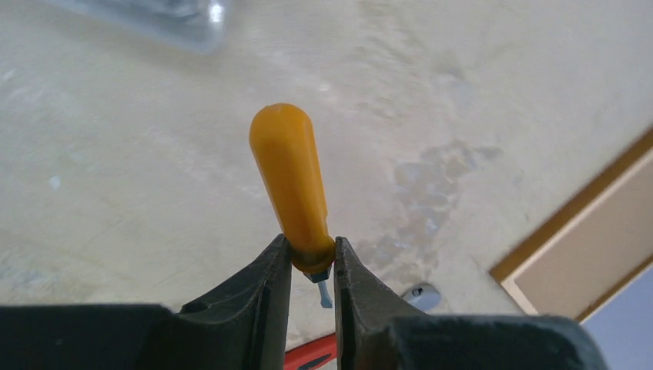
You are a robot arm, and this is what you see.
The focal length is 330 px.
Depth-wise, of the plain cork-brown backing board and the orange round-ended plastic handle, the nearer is the orange round-ended plastic handle.
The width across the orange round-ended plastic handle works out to 1.7 centimetres.
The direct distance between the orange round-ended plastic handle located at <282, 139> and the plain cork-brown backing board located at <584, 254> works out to 56.1 centimetres.
